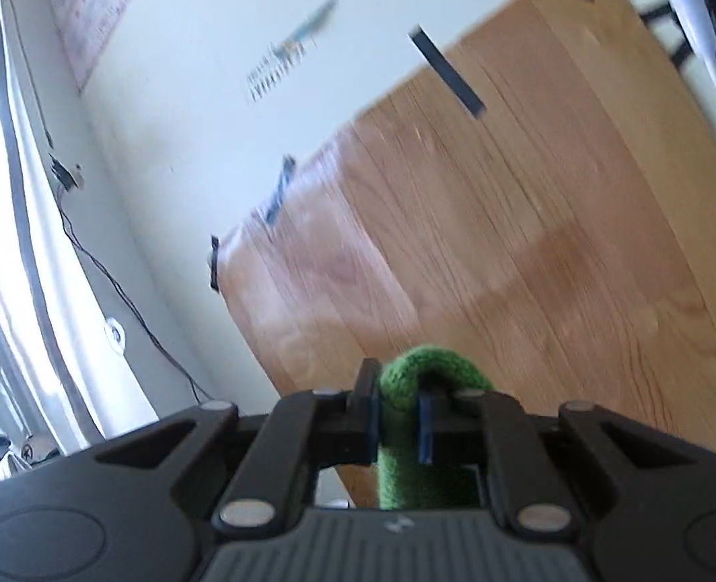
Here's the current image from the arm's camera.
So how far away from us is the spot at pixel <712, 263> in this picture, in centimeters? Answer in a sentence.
From where the picture was taken, the spot at pixel <712, 263> is about 44.0 centimeters away.
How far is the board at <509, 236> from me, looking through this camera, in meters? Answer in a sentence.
Along the camera's viewing axis, the board at <509, 236> is 0.565 meters out.
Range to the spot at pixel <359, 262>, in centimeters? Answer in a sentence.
The camera sees the spot at pixel <359, 262> at a depth of 69.7 centimeters.
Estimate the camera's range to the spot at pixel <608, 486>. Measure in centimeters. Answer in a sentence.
From the lens, the spot at pixel <608, 486> is about 6.1 centimeters away.
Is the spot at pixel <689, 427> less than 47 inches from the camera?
Yes.
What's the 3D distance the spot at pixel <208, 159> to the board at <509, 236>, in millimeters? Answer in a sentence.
Measured in 3D, the distance from the spot at pixel <208, 159> to the board at <509, 236> is 511 millimeters.
